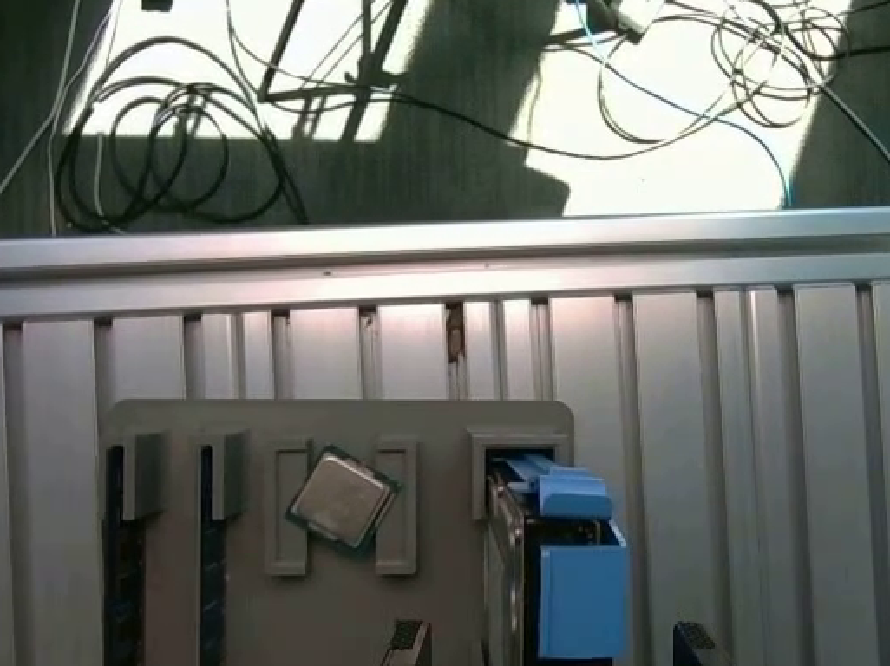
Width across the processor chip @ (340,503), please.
36 millimeters or so.

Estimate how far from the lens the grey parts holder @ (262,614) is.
Close to 302 millimeters.

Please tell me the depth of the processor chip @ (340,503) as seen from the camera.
Approximately 295 millimeters.

